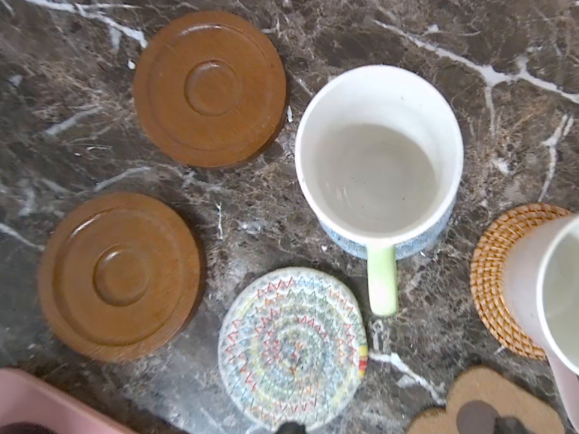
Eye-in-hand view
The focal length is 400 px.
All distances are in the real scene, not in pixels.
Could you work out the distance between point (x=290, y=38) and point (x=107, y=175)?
~16.5 centimetres
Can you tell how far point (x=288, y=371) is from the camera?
~29.6 centimetres
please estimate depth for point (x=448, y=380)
~27.8 centimetres
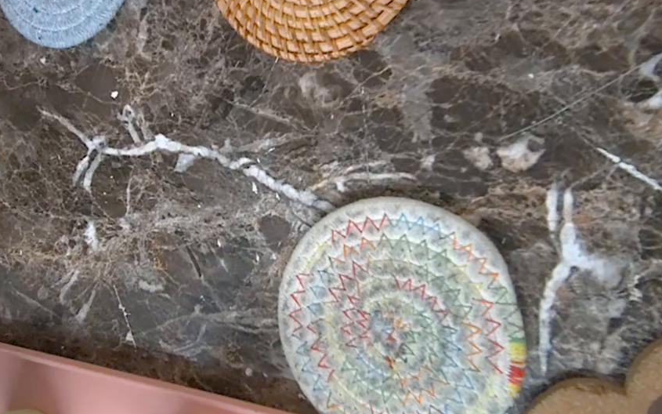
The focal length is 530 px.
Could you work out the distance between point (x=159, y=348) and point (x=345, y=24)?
~18.5 centimetres
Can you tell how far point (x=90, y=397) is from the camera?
~29.6 centimetres
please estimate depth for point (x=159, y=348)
~28.3 centimetres
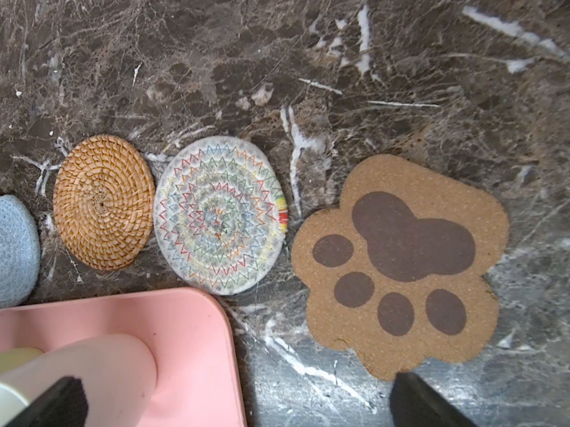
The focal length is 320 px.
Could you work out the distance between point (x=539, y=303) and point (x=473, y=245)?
~4.5 centimetres
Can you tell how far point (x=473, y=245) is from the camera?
~19.9 centimetres
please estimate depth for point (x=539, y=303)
~19.9 centimetres
